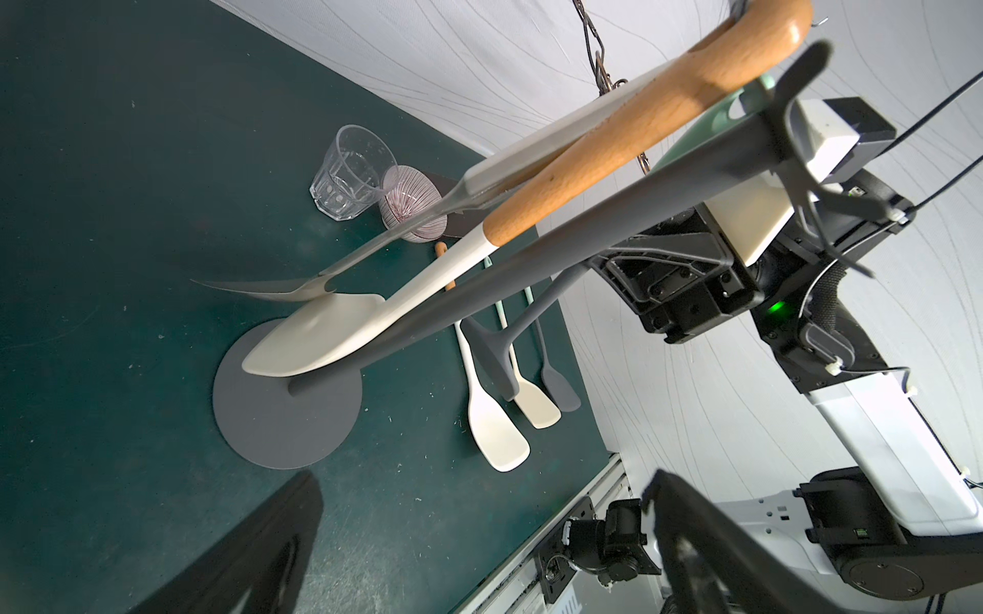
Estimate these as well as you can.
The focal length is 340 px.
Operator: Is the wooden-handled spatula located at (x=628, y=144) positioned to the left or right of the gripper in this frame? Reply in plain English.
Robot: Right, that's it.
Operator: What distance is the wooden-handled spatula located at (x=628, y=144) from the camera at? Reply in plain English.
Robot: About 4.8 inches.
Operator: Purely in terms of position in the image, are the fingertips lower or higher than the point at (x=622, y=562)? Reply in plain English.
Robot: In the image, the fingertips appear higher than the point at (x=622, y=562).
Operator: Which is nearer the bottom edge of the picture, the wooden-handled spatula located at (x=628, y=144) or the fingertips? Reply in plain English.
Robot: The fingertips are closer to the bottom edge than the wooden-handled spatula located at (x=628, y=144).
